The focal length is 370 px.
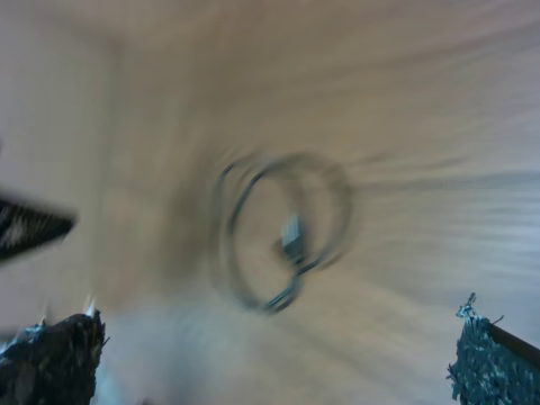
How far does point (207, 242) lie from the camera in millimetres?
561

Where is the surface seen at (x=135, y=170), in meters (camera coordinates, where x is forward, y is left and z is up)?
(0.818, 0.296, 0.071)

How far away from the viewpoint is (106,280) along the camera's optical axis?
910mm

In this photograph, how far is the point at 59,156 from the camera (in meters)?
0.933

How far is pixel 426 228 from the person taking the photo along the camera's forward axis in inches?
11.70

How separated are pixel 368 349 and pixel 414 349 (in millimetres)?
46

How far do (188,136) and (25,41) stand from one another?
0.545 meters

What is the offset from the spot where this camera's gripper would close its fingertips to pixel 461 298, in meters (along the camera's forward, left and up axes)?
(0.176, -0.143, -0.039)

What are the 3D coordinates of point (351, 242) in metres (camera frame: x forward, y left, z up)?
(0.355, -0.080, -0.039)

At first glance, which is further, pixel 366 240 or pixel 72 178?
pixel 72 178

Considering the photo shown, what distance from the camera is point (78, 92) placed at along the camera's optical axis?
0.935m

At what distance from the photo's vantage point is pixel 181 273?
0.617m

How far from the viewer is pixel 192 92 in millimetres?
638

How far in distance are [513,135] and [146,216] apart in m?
0.654

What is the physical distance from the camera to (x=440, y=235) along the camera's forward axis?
28.8 cm

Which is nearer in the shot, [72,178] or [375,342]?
[375,342]

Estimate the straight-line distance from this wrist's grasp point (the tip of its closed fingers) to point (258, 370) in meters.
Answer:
0.392

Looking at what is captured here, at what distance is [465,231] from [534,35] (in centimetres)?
14.7

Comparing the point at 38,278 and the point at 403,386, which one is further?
the point at 38,278

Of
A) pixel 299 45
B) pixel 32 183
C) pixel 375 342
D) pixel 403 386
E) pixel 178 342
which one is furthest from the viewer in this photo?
pixel 32 183

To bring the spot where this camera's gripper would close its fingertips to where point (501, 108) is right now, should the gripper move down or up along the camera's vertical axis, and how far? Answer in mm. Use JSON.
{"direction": "up", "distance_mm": 104}

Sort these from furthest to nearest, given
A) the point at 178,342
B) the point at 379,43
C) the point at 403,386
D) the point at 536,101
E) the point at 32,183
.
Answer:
the point at 32,183
the point at 178,342
the point at 379,43
the point at 403,386
the point at 536,101

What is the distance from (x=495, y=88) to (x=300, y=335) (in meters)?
0.298

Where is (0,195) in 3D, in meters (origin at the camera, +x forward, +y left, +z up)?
(0.340, 0.246, 0.007)

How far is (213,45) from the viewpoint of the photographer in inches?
23.58

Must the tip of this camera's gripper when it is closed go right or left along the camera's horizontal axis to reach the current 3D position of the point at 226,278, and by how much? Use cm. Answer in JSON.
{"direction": "left", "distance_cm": 6.3}

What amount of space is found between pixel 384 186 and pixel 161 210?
47.9 centimetres
